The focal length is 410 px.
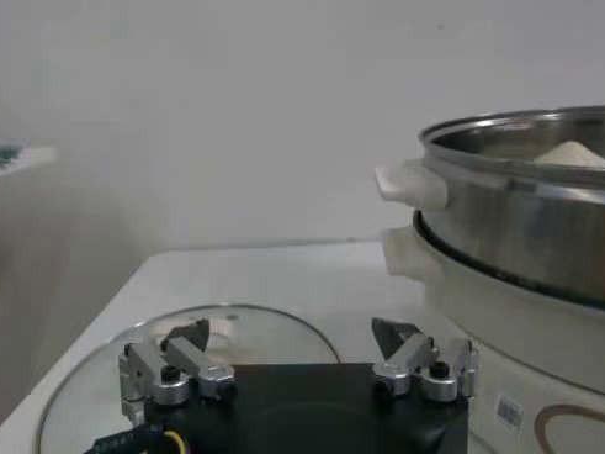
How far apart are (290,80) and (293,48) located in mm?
45

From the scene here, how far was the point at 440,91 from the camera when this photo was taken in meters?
0.62

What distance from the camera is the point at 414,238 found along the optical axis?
338mm

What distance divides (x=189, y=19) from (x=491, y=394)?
59.3 cm

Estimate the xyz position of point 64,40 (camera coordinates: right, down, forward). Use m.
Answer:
(-0.363, -0.285, 0.589)

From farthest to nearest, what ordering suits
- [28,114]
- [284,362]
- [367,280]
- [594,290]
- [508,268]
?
[28,114] > [367,280] > [284,362] > [508,268] > [594,290]

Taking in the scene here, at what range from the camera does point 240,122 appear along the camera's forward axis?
0.64 m

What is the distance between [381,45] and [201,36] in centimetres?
26.5

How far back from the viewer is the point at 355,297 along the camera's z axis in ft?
1.75

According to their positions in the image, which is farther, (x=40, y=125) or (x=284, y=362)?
(x=40, y=125)

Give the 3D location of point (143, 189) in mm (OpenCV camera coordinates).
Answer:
(-273, -64, 674)

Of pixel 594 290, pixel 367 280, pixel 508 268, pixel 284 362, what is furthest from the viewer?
pixel 367 280

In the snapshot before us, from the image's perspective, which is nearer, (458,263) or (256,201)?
(458,263)

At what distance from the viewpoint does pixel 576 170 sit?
0.21m

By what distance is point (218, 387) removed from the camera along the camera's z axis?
6.16 inches

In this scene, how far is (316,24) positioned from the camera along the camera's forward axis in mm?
588

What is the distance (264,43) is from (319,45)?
82 millimetres

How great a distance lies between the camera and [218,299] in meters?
0.54

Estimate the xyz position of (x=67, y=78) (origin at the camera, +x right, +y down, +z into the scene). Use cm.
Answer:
(-37.1, -23.4, 60.9)

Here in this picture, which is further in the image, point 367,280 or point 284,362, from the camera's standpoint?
point 367,280

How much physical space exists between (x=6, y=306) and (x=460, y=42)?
928mm

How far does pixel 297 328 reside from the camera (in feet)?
1.52

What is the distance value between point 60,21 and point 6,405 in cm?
80.9
